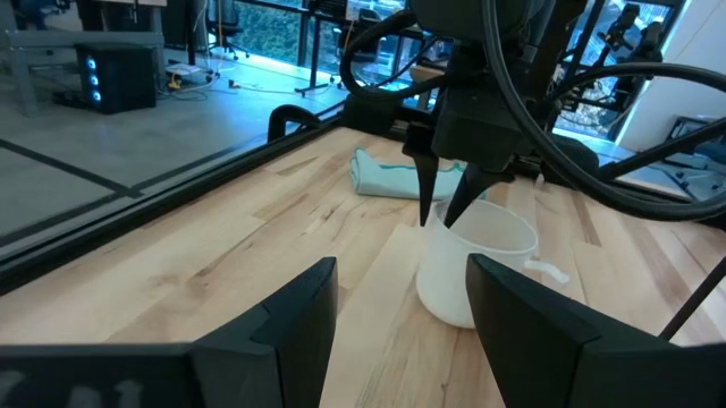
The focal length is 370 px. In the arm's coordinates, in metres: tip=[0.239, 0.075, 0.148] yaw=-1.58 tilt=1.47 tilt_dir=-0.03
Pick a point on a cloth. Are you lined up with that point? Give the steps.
Cloth: at (383, 180)
Going straight down, the gripper lands: below the image
Error right in the image ~ 0.036 m
Error up in the image ~ 0.408 m
Image right, in the arm's axes = (cos(yaw), sin(yaw)) = (cos(-1.58), sin(-1.58)) = (-0.009, -1.000)
Image up, in the arm's axes = (-sin(yaw), cos(yaw)) = (1.000, -0.009)
Move = error right * image right + error up * image up = 0.036 * (-0.009, -1.000) + 0.408 * (1.000, -0.009) = (0.408, -0.040) m
New position = tip + move = (0.239, 0.075) + (0.408, -0.040) = (0.647, 0.035) m
Distance to move = sqrt(0.408**2 + (-0.040)**2) = 0.410 m
Lined up (within 0.02 m)? 0.410 >= 0.02, so no
